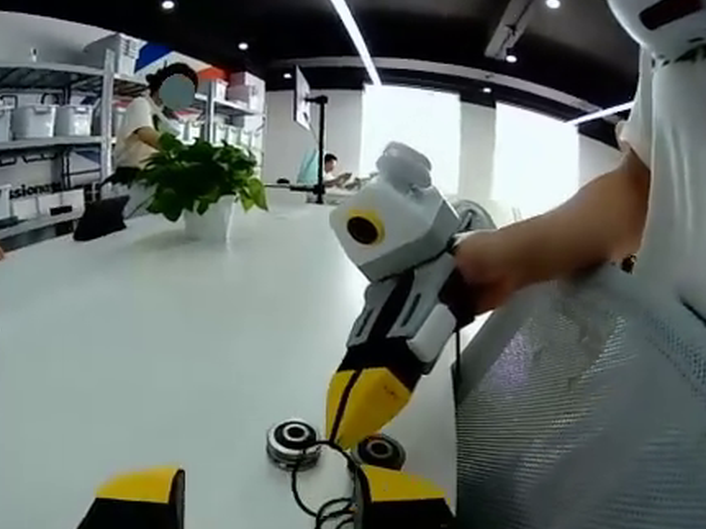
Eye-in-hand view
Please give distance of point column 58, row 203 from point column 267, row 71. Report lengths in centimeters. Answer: about 435.7cm
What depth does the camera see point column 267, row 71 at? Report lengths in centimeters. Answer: about 510.9cm
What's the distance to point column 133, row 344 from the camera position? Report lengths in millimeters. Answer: about 339mm
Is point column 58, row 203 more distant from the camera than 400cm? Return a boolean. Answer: false
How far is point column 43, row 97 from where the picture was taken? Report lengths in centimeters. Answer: about 172.8cm
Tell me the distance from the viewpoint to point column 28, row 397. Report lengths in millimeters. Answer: about 203mm
